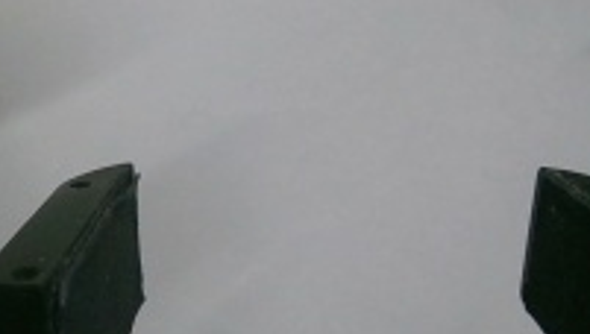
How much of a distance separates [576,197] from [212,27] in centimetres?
16.0

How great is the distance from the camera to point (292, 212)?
0.663 feet

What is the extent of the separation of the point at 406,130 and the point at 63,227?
17.5 cm

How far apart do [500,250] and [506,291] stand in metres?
0.016

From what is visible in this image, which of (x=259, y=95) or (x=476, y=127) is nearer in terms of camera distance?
(x=259, y=95)

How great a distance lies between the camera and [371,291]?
0.654 ft

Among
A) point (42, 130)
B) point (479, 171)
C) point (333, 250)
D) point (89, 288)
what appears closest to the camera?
point (89, 288)

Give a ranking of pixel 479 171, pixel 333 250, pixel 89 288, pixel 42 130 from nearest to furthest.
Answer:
pixel 89 288 < pixel 42 130 < pixel 333 250 < pixel 479 171

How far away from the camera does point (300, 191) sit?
0.207 m

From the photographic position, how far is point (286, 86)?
227 mm

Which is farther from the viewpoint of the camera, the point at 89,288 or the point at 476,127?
the point at 476,127

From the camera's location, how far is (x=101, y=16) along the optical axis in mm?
210

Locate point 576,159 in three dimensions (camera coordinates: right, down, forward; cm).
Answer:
(11.7, -0.3, 27.1)

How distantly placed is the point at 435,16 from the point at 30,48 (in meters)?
0.169

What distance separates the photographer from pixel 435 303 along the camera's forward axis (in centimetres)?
20.7

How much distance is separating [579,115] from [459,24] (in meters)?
0.067

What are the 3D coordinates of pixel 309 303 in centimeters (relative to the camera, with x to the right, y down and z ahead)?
(0.4, 4.1, 18.9)

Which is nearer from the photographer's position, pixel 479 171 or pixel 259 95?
pixel 259 95

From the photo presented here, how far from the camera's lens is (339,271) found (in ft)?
0.652

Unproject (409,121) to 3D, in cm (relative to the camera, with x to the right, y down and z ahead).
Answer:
(4.3, -1.7, 24.3)

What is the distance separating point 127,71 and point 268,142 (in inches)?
2.00

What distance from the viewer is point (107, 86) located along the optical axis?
0.647 feet

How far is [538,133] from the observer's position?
0.269 meters
